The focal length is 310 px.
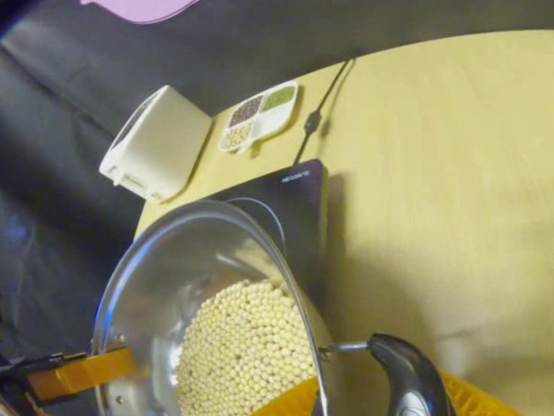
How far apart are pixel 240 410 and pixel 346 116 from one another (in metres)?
0.43

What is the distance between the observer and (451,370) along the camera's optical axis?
0.19 metres

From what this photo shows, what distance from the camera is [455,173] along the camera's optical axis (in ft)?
0.93

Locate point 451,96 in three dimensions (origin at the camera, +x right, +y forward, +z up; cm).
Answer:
(21.6, 34.3, 18.2)

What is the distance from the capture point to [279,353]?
0.622 ft

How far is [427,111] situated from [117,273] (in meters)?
0.41

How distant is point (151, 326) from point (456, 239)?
31.2 cm

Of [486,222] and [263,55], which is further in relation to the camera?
[263,55]

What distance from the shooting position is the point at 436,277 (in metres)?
0.24

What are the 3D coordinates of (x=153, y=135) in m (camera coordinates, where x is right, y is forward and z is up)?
(-0.236, 0.524, 0.154)

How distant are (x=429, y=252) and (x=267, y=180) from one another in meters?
0.20

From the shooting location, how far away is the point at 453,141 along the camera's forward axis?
30.5 cm

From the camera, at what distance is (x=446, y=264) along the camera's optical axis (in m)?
0.24

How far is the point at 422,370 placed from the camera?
89mm

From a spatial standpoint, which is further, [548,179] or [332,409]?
[548,179]

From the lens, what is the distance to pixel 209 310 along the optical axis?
0.26m

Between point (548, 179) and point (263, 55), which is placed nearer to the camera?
point (548, 179)
